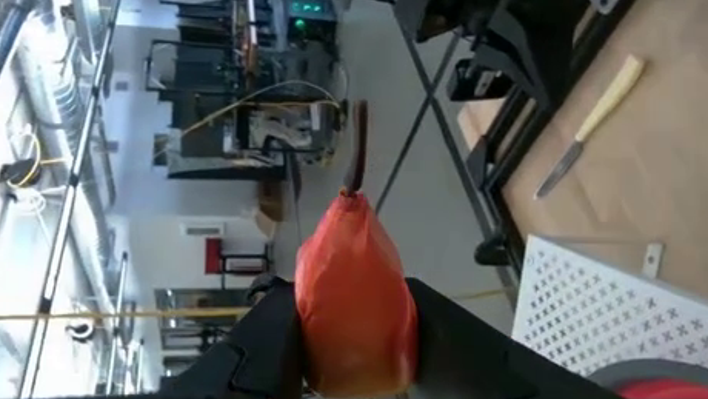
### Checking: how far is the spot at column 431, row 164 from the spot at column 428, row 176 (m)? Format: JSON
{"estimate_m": 0.086}

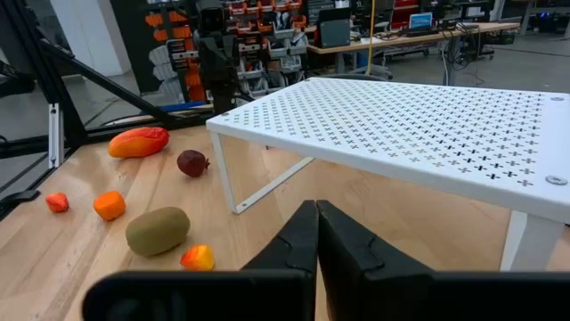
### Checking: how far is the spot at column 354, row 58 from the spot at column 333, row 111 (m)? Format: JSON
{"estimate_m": 2.706}

